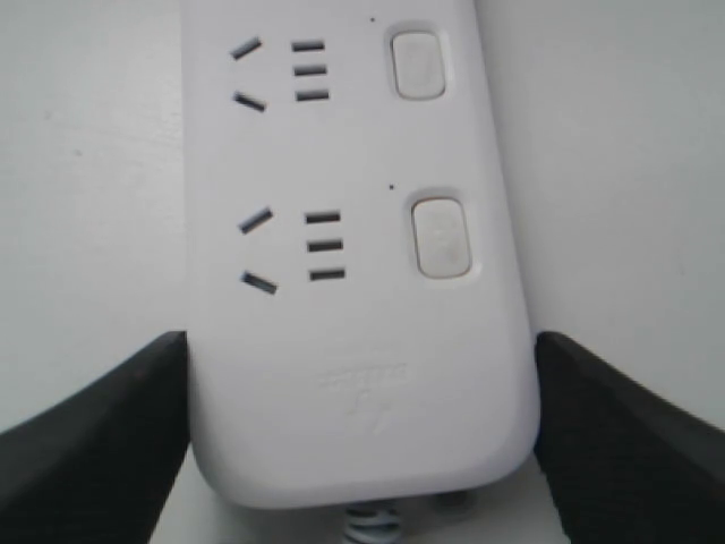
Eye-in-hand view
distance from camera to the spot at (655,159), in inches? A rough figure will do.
It's roughly 6 inches from the lens.
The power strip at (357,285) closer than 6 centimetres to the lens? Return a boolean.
false
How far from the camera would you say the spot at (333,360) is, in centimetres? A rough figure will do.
The depth is 11 centimetres.
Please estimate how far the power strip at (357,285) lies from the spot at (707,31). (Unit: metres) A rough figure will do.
That's roughly 0.14 metres.
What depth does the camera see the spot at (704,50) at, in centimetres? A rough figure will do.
Maybe 16 centimetres.
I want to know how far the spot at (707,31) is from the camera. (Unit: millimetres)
Roughly 164 millimetres from the viewpoint.
